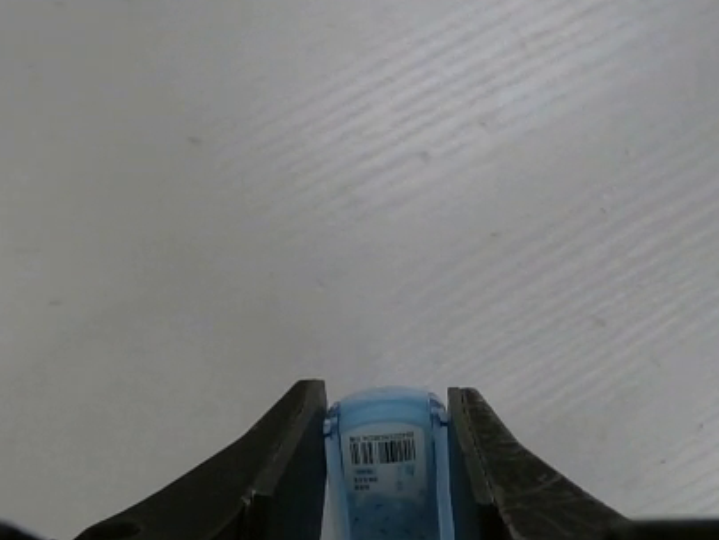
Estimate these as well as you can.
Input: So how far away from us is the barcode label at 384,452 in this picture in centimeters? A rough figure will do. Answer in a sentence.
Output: From where the picture was taken, the barcode label at 384,452 is about 12 cm away.
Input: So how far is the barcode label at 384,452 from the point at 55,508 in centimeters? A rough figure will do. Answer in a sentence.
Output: The real-world distance between the barcode label at 384,452 and the point at 55,508 is approximately 13 cm.
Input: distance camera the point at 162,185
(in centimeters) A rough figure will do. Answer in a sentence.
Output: The point at 162,185 has a depth from the camera of 20 cm.
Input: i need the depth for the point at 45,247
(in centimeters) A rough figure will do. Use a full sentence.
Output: The distance between the camera and the point at 45,247 comes out to 21 cm.
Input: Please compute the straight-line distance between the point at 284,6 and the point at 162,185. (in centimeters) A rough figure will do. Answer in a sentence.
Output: The straight-line distance between the point at 284,6 and the point at 162,185 is 6 cm.
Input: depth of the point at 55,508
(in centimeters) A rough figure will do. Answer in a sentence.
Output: The point at 55,508 has a depth from the camera of 20 cm.
